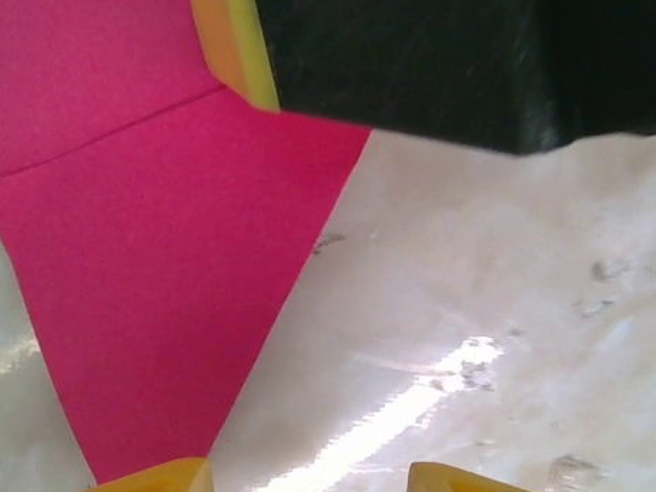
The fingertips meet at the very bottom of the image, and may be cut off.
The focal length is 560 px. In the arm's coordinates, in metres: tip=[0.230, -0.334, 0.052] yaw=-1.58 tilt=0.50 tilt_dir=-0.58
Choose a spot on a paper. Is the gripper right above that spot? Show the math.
Paper: pixel (146, 264)
Spot straight below the gripper: (264, 421)
Offset right in the picture ~ -0.027 m
Offset up in the picture ~ 0.037 m
Picture right, in the arm's axes = (cos(yaw), sin(yaw)) = (cos(-1.58), sin(-1.58)) = (-0.009, -1.000)
Picture up, in the arm's axes = (-sin(yaw), cos(yaw)) = (1.000, -0.009)
Move = offset right * picture right + offset up * picture up = -0.027 * (-0.009, -1.000) + 0.037 * (1.000, -0.009) = (0.037, 0.027) m
Target = tip + move = (0.230, -0.334) + (0.037, 0.027) = (0.267, -0.307) m
Length of the move = sqrt(0.037**2 + 0.027**2) = 0.046 m
Lined up (within 0.02 m)? 0.046 >= 0.02, so no
